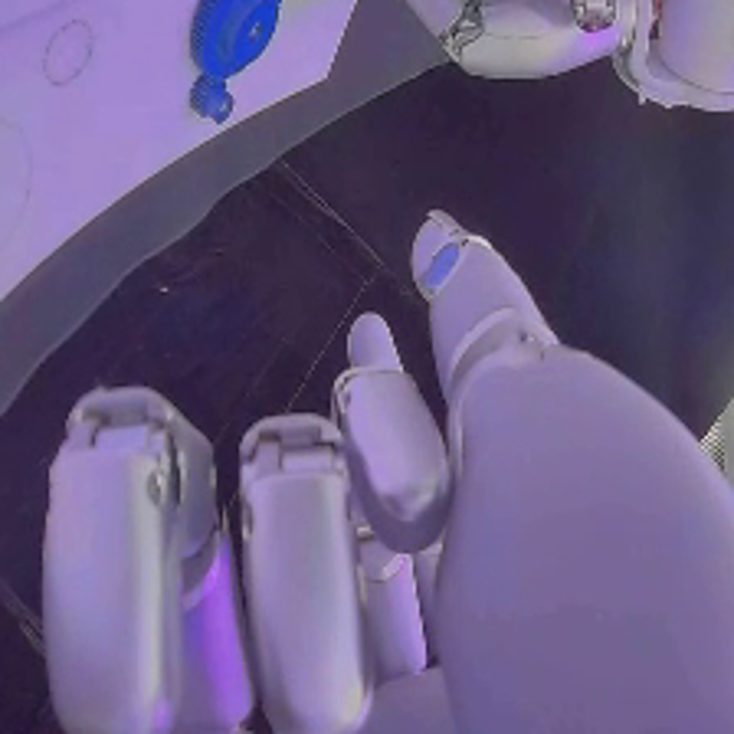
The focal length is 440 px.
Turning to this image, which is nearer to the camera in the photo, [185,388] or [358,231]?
[185,388]

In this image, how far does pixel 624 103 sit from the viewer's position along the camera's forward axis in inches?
31.51

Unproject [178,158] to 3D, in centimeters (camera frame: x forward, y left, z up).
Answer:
(27.9, 12.9, 10.8)

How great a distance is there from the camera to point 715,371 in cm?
98.9

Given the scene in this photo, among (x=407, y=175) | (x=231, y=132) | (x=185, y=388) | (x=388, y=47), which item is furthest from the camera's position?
(x=407, y=175)

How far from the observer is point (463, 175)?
958mm

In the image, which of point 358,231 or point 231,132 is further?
point 358,231

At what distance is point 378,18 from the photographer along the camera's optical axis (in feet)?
1.277

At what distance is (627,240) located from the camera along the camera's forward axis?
3.027ft

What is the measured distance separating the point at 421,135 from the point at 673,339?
30.95 inches

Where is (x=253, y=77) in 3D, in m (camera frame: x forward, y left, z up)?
(0.293, 0.087, 0.160)

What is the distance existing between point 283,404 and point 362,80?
0.504 metres

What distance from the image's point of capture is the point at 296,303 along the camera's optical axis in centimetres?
90.2

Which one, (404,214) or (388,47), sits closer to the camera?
(388,47)

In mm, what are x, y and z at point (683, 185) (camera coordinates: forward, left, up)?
(832, -724, 368)

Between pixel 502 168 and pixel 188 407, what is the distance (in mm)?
755

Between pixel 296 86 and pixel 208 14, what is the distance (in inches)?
6.32

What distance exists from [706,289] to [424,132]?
79.2 centimetres

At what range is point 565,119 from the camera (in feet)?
2.805

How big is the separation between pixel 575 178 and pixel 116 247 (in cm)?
93.2

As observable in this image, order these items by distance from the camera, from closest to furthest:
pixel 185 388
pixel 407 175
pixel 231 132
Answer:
pixel 231 132, pixel 185 388, pixel 407 175

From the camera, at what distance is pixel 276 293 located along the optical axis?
888 mm

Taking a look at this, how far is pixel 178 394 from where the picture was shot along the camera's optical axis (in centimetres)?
75.9
